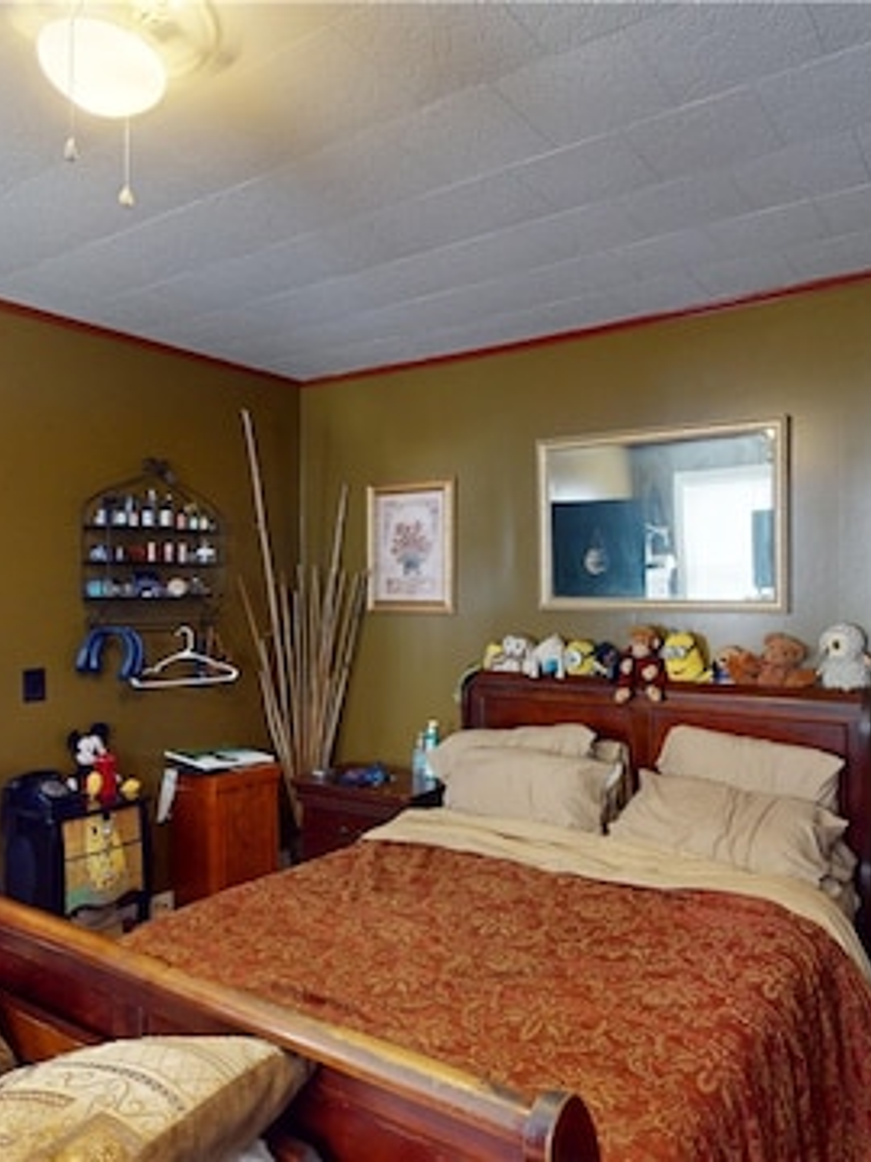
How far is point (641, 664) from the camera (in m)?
3.311
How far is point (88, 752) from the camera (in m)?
3.375
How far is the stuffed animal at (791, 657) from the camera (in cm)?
304.5
